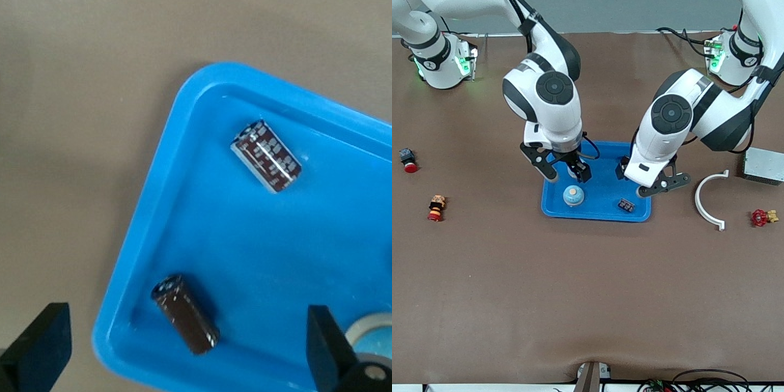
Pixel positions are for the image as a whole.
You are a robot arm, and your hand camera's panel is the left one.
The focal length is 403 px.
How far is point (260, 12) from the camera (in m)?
0.277
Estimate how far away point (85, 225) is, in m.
0.325
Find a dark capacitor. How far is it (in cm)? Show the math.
Pixel: (186, 313)
Edge pixels: (162, 280), (209, 350)
Apparent span = sqrt((209 - 162)^2 + (350 - 280)^2) = 84 px
True span ≈ 6.6 cm
Depth = focal length * true span / apparent span = 403 * 6.6 / 84 = 31.7 cm
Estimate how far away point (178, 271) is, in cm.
32.9
